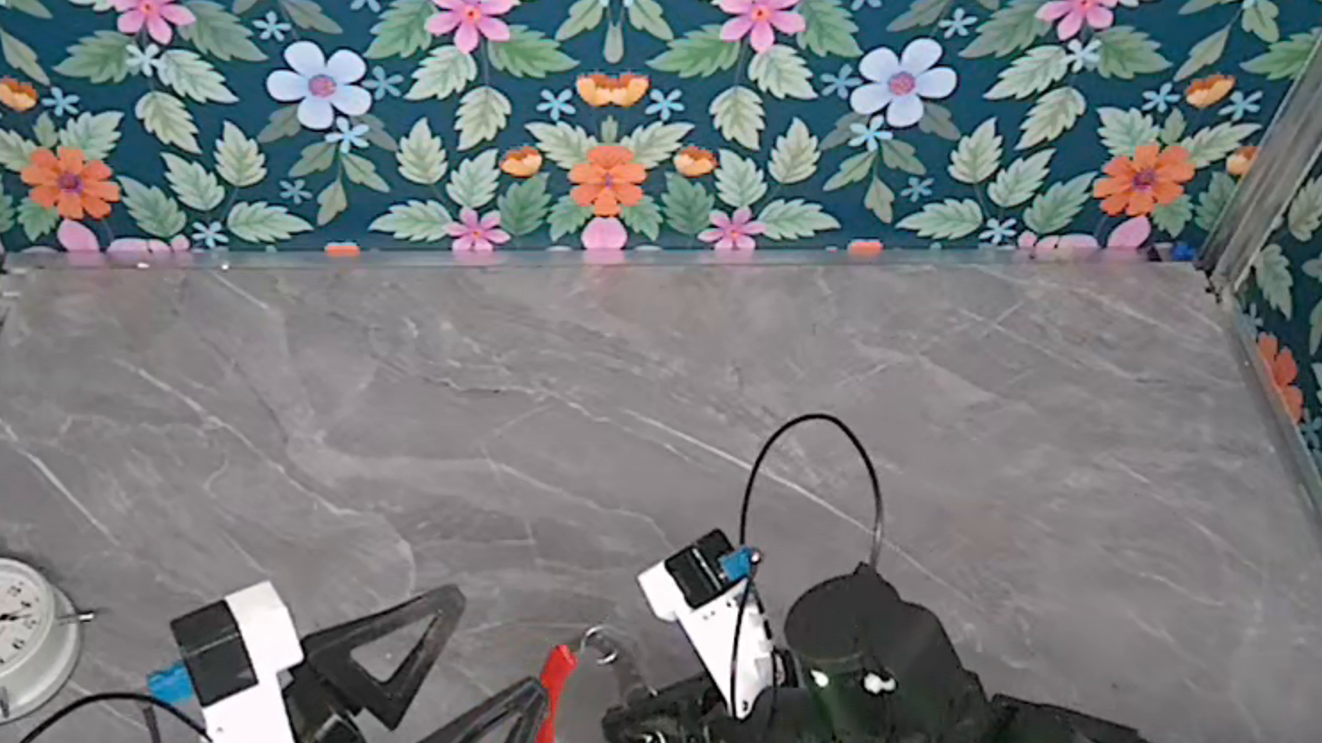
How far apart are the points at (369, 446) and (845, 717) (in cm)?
57.6
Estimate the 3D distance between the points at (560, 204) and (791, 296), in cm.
23.1
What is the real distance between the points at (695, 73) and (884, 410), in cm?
33.3
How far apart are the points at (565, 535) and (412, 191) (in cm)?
37.1
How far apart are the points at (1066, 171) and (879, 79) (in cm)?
21.9
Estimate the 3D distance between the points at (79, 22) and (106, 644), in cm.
50.3
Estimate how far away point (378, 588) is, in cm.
101.1
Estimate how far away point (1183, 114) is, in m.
1.149
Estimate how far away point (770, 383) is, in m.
1.146
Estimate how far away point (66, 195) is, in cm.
121.4
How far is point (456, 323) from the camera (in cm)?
119.2
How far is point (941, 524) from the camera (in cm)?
105.6
